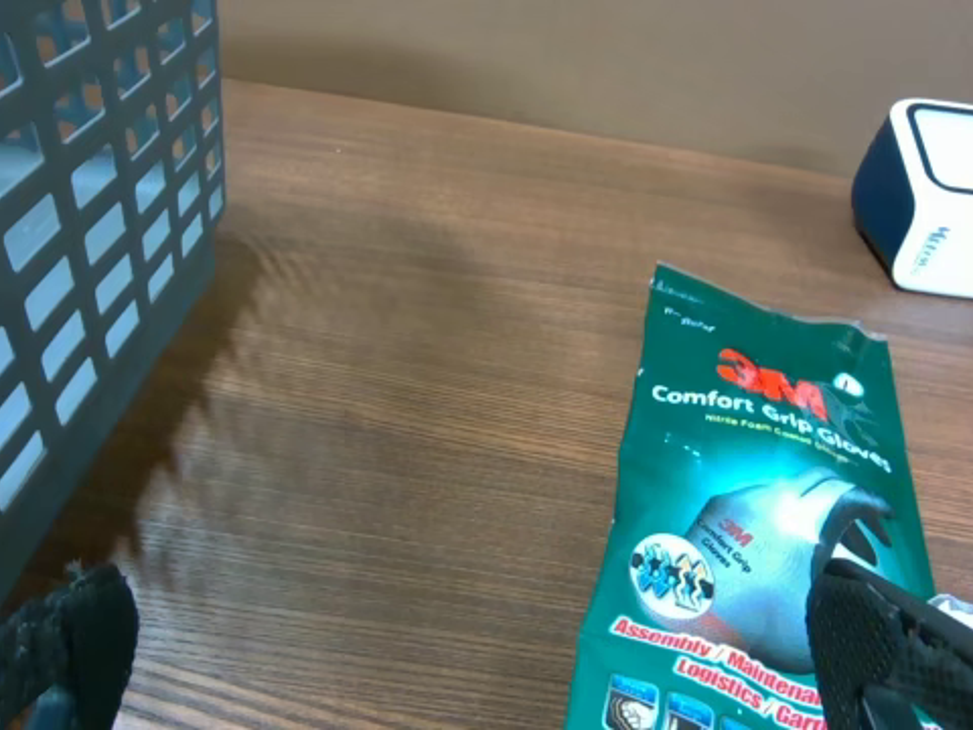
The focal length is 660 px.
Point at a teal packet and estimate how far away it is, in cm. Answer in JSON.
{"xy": [765, 477], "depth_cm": 27.6}
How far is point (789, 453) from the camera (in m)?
0.287
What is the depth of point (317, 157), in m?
0.502
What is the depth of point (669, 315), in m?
0.358
